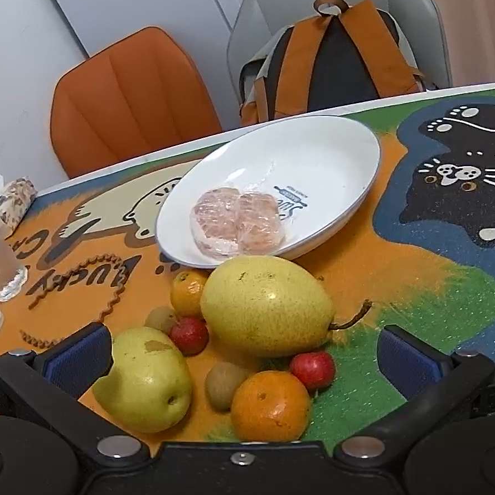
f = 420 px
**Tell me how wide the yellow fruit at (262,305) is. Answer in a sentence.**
I'd say 7.9 cm.

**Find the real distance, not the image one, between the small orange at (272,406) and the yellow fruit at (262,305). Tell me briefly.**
5.7 cm

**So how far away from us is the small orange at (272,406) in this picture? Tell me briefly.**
Approximately 19.3 cm.

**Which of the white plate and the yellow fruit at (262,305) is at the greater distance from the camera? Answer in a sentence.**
The white plate is further away.

